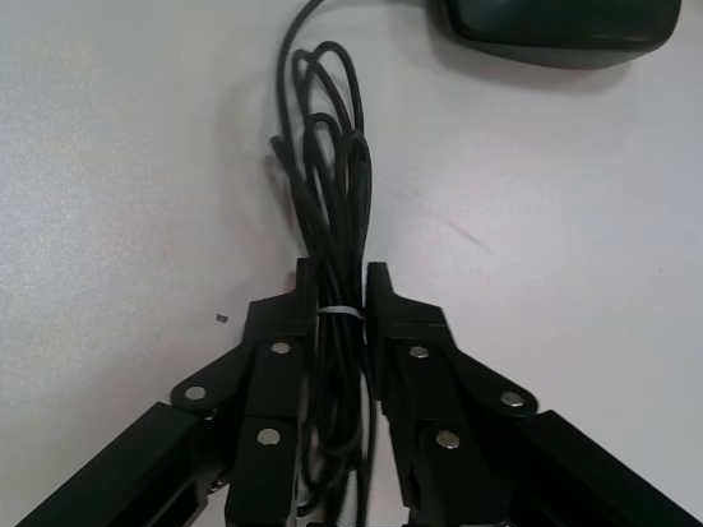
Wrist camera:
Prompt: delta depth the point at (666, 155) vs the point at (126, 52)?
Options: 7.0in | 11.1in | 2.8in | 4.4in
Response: 2.8in

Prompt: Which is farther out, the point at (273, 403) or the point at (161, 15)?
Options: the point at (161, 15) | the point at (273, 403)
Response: the point at (161, 15)

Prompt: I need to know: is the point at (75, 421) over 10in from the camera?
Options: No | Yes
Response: No

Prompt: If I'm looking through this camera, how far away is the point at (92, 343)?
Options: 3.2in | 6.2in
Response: 6.2in

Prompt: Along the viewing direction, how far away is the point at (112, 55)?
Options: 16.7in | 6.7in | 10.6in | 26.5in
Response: 6.7in

